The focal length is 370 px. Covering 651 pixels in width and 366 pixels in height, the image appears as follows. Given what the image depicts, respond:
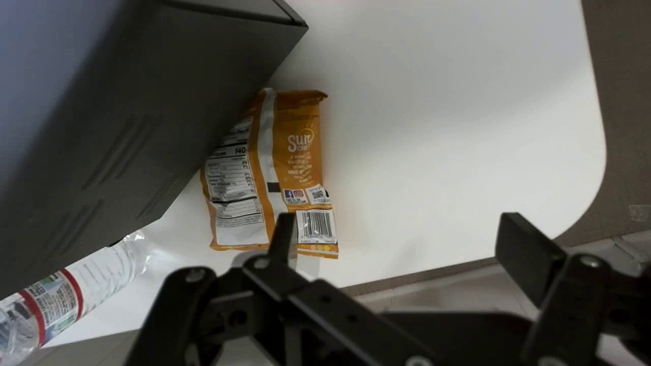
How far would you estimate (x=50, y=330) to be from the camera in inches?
11.19

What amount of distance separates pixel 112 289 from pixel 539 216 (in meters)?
0.390

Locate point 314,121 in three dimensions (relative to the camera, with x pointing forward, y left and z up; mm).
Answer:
(304, 11, 51)

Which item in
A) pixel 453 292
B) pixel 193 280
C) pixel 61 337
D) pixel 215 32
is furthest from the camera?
pixel 453 292

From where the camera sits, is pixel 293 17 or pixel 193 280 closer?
pixel 193 280

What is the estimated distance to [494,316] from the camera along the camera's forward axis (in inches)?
3.73

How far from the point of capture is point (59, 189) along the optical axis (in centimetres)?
17.7

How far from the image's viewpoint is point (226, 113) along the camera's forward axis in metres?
0.291

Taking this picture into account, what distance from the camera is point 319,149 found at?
322mm

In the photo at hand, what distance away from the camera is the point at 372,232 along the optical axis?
0.349m

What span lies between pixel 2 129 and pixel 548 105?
33.6 cm

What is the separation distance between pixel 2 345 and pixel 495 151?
1.277ft

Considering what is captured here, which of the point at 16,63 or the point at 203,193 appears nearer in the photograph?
the point at 16,63

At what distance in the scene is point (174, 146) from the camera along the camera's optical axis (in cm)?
25.2

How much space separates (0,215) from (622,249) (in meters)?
1.337

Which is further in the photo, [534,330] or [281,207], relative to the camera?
[281,207]

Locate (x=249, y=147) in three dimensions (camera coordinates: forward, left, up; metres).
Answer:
(0.321, 0.067, 0.032)

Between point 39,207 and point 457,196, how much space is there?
0.289 metres

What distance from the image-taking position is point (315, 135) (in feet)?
1.013

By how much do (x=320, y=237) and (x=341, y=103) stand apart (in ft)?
0.395

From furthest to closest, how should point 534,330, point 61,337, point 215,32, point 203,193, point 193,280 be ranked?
point 61,337 → point 203,193 → point 215,32 → point 193,280 → point 534,330

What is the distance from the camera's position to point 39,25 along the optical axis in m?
0.137

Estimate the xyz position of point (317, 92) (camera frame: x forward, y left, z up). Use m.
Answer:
(0.308, 0.009, 0.076)
